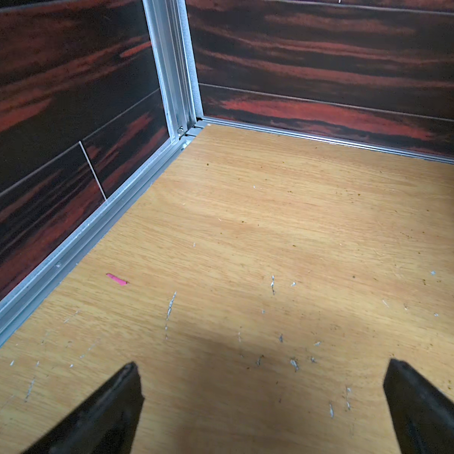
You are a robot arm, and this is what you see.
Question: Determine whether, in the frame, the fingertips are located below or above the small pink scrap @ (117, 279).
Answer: Below.

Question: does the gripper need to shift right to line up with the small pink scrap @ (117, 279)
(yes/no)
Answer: No.

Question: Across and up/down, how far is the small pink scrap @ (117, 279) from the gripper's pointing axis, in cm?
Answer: Left: 12.7 cm / down: 5.1 cm.

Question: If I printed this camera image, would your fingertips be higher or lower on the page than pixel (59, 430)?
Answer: Higher.

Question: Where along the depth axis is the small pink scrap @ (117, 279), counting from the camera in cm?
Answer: 22.6 cm.

